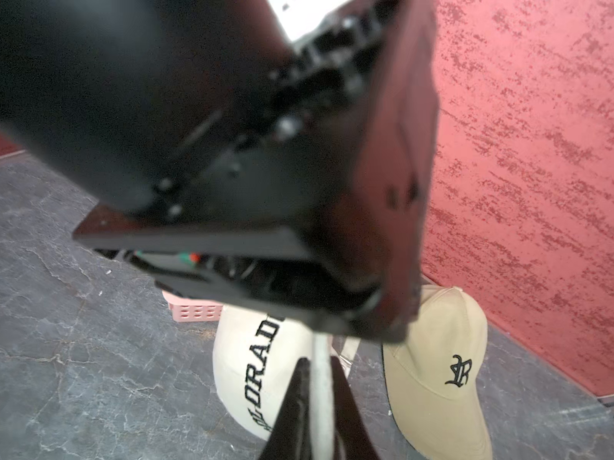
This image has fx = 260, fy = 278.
Q: Is the distance from the camera to pixel <537, 242> greater than the distance to pixel <559, 105>?
a) No
b) Yes
A: b
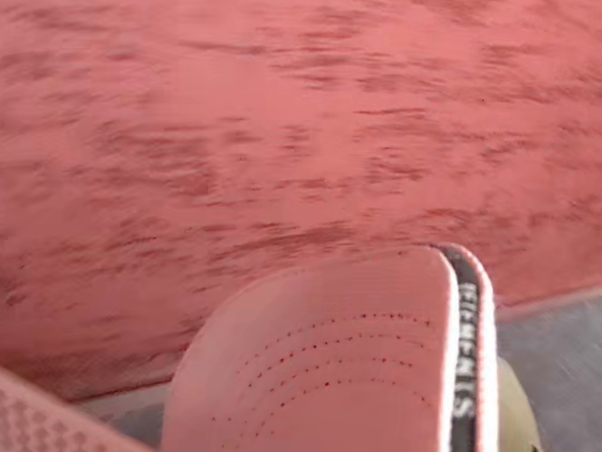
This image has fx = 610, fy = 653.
Q: Is the distance from the camera to pixel <467, 280> greater than the distance to pixel <484, 83>?
a) No
b) Yes
A: a
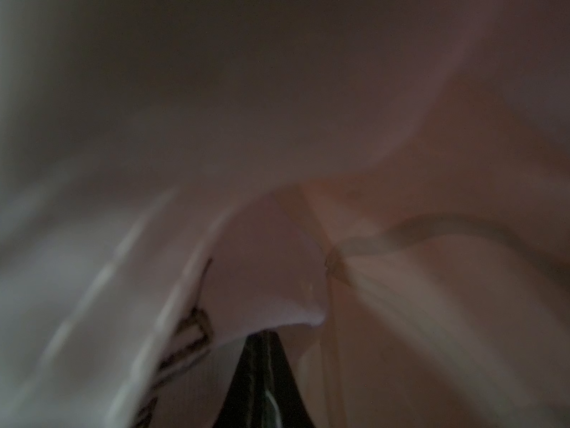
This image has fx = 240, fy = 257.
Q: Is the distance from the camera to pixel <250, 404> greater than the distance to pixel <303, 388>?
a) No
b) Yes
A: a
